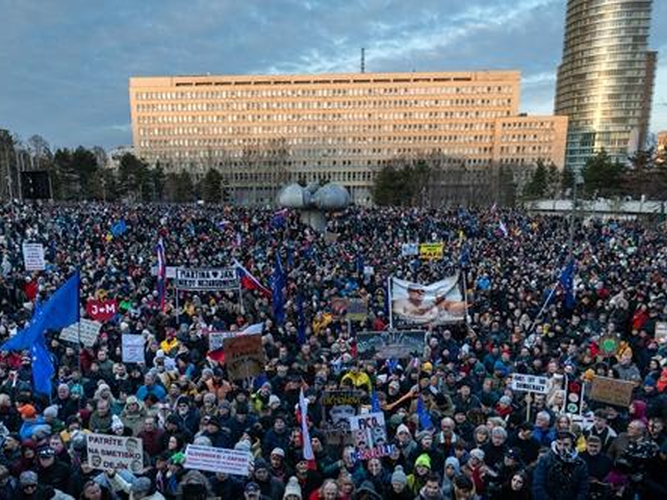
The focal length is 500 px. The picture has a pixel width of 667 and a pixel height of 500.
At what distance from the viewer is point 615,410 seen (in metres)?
7.14

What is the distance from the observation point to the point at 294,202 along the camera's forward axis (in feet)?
97.5

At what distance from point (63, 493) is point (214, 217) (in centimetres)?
2933

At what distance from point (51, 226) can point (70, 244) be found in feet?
15.6

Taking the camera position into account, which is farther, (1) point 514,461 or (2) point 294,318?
(2) point 294,318

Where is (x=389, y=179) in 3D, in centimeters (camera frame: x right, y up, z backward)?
(668, 851, -6183)

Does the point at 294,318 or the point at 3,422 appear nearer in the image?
the point at 3,422

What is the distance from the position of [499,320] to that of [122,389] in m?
9.65

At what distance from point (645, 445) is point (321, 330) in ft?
27.9

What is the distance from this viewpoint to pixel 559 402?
25.2 feet

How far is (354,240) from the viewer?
2759 centimetres

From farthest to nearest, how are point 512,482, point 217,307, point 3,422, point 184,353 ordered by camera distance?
point 217,307
point 184,353
point 3,422
point 512,482

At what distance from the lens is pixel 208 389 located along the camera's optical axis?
26.2 feet

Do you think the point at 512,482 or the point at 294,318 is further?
the point at 294,318

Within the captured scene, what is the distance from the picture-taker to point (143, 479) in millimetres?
4957

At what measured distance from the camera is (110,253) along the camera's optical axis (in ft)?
67.5

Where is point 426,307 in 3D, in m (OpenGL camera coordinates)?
(2.19, -1.37, -12.09)

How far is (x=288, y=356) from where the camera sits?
1026 centimetres

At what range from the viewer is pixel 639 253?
23158mm

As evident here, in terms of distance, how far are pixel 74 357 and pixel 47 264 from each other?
1040 cm

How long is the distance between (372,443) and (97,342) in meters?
6.94

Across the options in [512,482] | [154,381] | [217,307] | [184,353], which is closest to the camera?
[512,482]

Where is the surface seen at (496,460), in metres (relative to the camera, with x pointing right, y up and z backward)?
(1.86, -2.42, -5.94)
